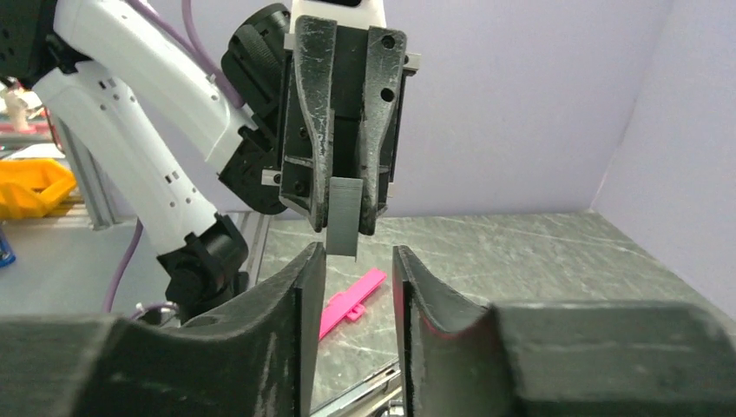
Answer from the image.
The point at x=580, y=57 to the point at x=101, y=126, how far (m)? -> 0.743m
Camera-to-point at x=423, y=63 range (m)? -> 0.651m
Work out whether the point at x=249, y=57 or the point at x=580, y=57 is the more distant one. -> the point at x=580, y=57
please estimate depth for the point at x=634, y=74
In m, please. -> 0.715m
